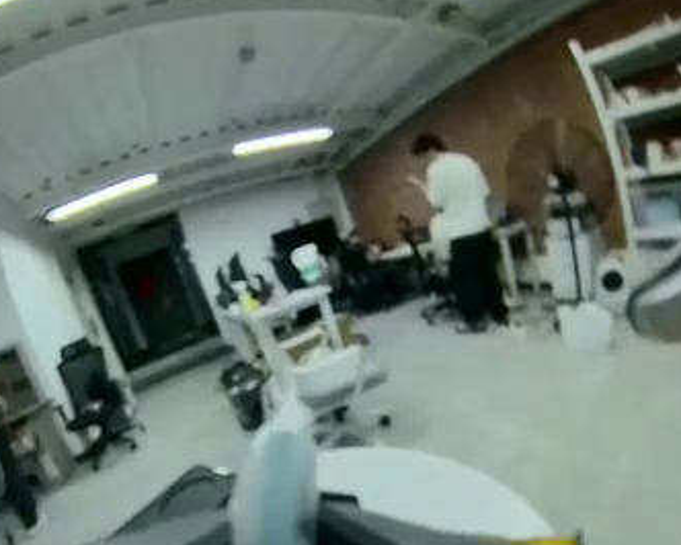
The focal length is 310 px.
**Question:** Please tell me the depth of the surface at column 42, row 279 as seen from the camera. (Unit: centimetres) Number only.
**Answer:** 240.7

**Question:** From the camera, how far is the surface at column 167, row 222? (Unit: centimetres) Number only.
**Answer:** 444.0

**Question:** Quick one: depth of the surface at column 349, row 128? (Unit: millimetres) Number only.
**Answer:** 4364

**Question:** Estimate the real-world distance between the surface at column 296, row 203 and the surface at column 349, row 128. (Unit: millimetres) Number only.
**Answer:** 1629

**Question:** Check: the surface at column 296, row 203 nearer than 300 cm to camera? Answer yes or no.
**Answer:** No

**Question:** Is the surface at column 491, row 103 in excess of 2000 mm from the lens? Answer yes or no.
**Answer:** Yes

